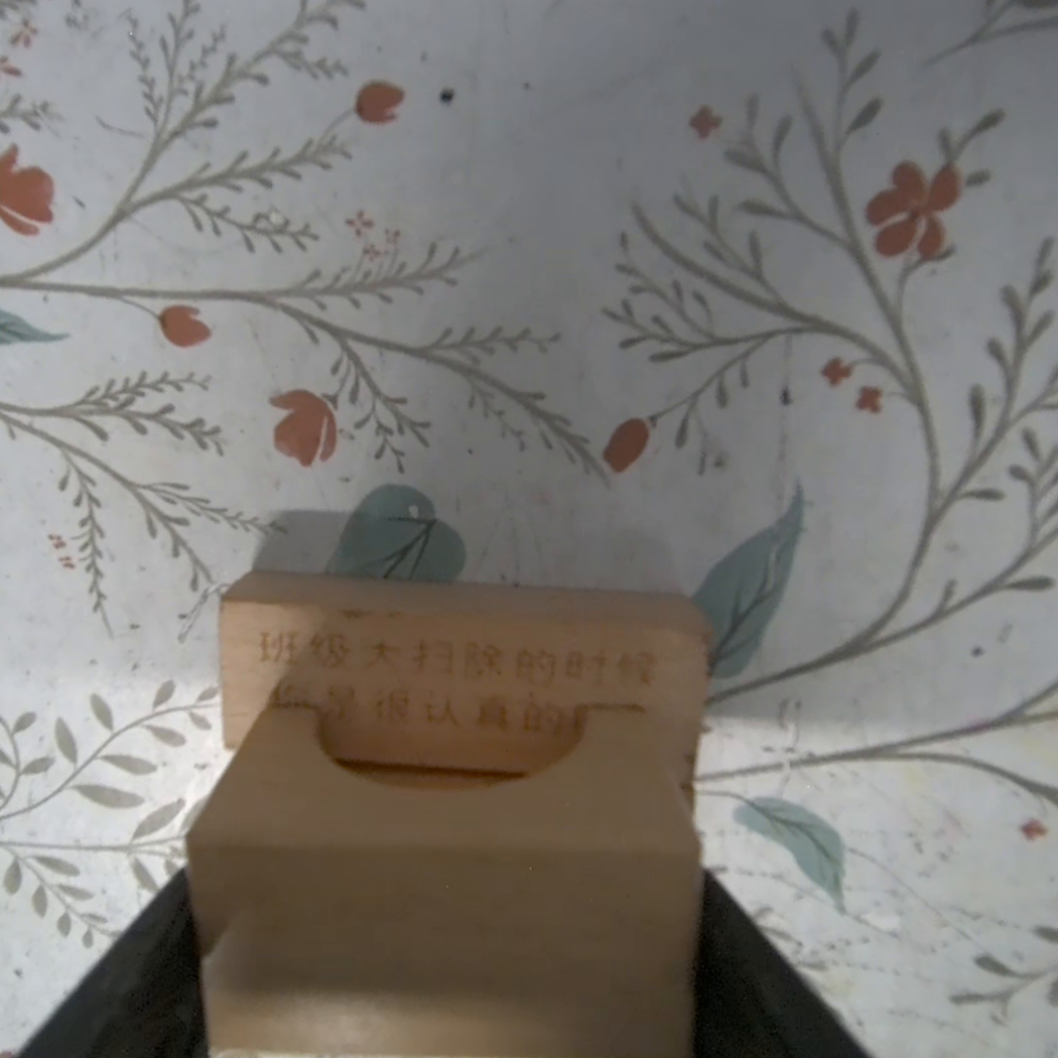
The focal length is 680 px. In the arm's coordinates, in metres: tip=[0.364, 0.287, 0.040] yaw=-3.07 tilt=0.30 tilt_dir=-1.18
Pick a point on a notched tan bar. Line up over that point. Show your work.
Notched tan bar: at (447, 868)
Where the gripper would land: (440, 903)
Gap right in the image ≈ 0.002 m
Gap up in the image ≈ 0.017 m
Image right, in the arm's axes = (cos(yaw), sin(yaw)) = (cos(-3.07), sin(-3.07)) = (-0.997, -0.072)
Image up, in the arm's axes = (-sin(yaw), cos(yaw)) = (0.072, -0.997)
Move = gap right × image right + gap up × image up = 0.002 × (-0.997, -0.072) + 0.017 × (0.072, -0.997) = (-0.001, -0.017) m
New position = tip + move = (0.364, 0.287) + (-0.001, -0.017) = (0.363, 0.270) m
Distance to move = √((-0.001)² + (-0.017)²) = 0.017 m
Lined up already (within 0.02 m)? 0.017 < 0.02, so yes
